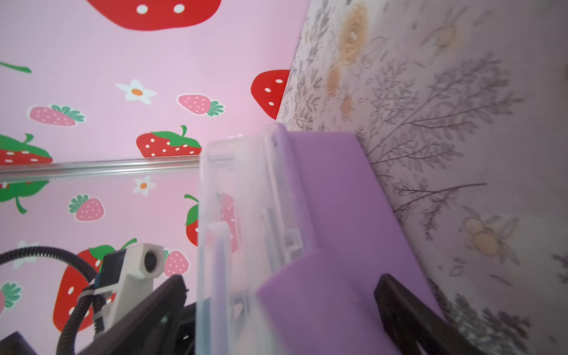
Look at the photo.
> Estimate depth: the spot at pixel 53,180.
Options: 31.1 centimetres | 17.0 centimetres | 9.3 centimetres | 56.7 centimetres
56.7 centimetres
> For this image, is the spot at pixel 130,54 less than 20 centimetres away from the camera?
Options: No | Yes
No
> Find the distance between the spot at pixel 382,235 and the camera.
Options: 26.0 centimetres | 12.5 centimetres
12.5 centimetres
> How much larger is the depth of the spot at pixel 155,77 than that of the spot at pixel 95,24?
Options: 2.5 centimetres | 9.1 centimetres | 4.7 centimetres | 17.4 centimetres
9.1 centimetres
> Verify: the spot at pixel 73,156 has smaller depth from the camera than the spot at pixel 506,325.
Options: Yes | No
No
> What's the straight distance from the spot at pixel 130,54 over to the spot at pixel 73,156?
Options: 91.5 centimetres | 19.0 centimetres | 41.7 centimetres
41.7 centimetres
